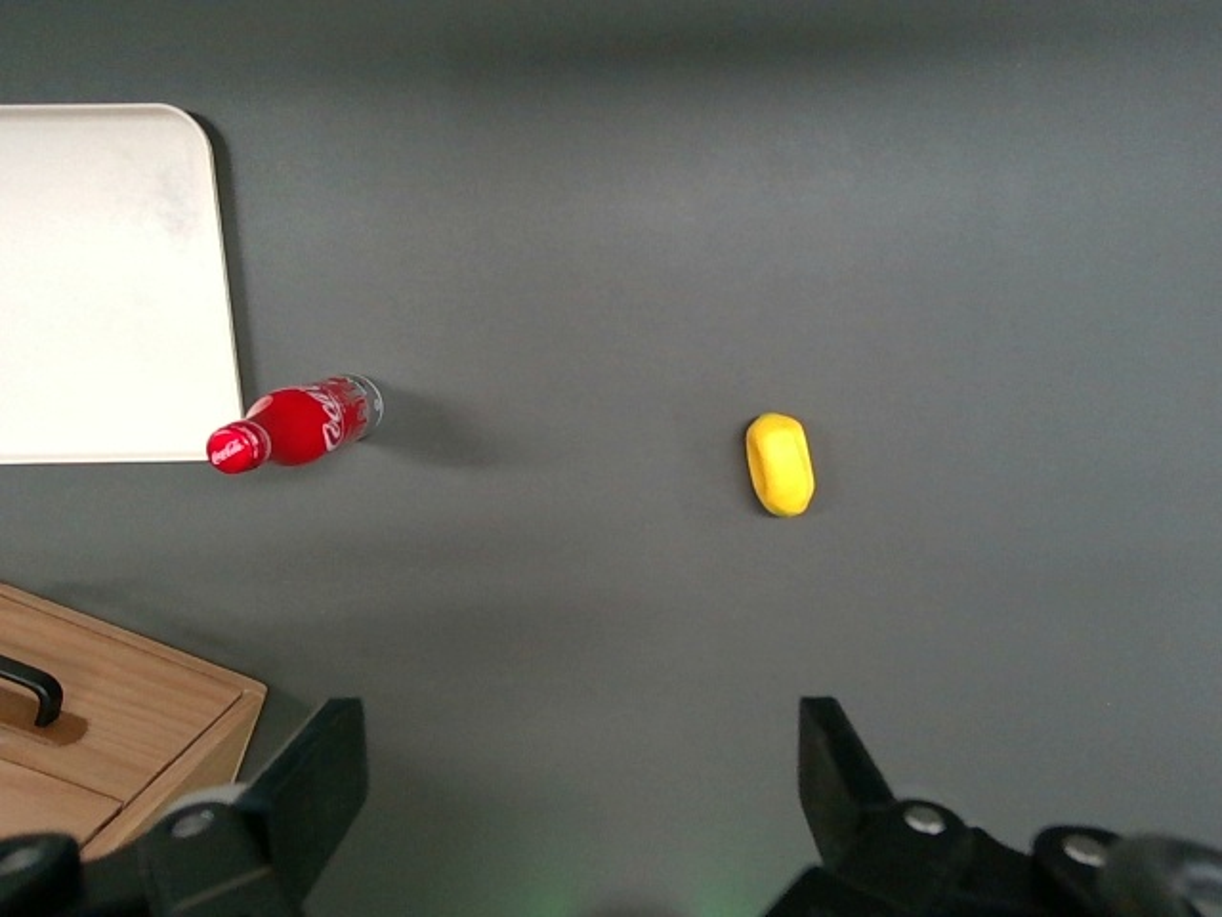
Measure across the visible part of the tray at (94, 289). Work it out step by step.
Actual span ≈ 27.3 cm
Opposite edges: (117, 106), (122, 461)
Apparent span = sqrt((122 - 117)^2 + (461 - 106)^2) = 355 px
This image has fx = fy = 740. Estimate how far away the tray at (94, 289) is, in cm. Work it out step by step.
Distance = focal length * actual span / apparent span = 740 * 27.3 / 355 = 56.9 cm
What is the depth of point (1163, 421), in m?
0.597
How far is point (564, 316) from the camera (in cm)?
57.7
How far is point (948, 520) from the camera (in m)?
0.613
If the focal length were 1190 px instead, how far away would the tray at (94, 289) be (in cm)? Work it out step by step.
Distance = focal length * actual span / apparent span = 1190 * 27.3 / 355 = 91.5 cm
